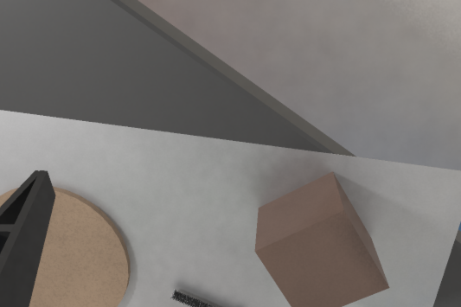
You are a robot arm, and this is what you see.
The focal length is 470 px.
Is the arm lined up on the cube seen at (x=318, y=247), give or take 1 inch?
no

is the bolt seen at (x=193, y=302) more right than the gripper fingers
no

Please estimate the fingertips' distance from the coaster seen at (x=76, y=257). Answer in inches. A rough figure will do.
It measures 7 inches.

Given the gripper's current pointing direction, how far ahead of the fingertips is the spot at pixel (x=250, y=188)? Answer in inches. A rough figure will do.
That'd be 3 inches.

